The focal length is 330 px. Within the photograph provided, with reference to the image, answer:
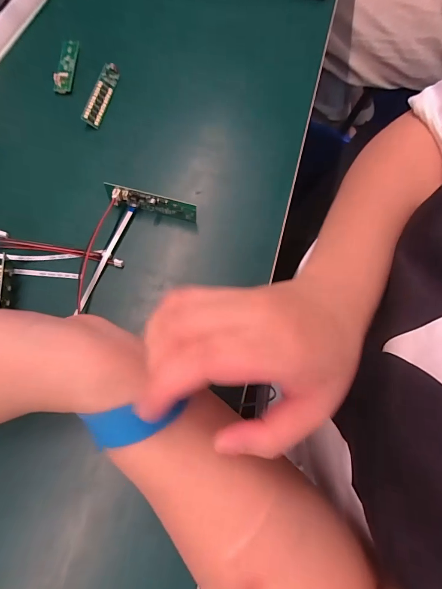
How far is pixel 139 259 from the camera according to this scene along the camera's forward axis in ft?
0.937

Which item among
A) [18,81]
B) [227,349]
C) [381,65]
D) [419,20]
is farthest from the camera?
[381,65]

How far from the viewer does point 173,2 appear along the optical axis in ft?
1.320

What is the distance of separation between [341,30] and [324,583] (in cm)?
90.5

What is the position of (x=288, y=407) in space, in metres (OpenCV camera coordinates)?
(0.033, 0.055, 0.159)

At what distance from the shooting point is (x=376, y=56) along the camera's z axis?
0.719 m

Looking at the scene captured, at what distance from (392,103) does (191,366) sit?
1.228 m

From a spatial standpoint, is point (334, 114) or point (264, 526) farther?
point (334, 114)

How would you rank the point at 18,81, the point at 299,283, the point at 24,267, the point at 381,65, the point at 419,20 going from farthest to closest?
the point at 381,65 > the point at 419,20 > the point at 18,81 > the point at 24,267 > the point at 299,283

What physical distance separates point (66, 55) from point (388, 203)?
37.7 centimetres

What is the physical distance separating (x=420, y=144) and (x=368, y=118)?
100.3 centimetres

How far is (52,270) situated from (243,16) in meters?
0.404

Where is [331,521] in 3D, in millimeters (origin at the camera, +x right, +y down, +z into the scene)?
(61, 126, 181)

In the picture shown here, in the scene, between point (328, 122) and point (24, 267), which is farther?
point (328, 122)

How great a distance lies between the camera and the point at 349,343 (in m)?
0.175

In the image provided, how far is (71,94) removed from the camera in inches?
13.84

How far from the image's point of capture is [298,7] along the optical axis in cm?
42.4

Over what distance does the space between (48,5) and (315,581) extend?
59.8 cm

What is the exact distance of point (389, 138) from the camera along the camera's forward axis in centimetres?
28.9

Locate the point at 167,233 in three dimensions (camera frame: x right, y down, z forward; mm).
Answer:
(-49, -55, 299)

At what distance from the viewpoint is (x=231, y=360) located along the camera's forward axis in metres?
0.140

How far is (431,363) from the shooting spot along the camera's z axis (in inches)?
6.26

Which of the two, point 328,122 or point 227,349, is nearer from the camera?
point 227,349
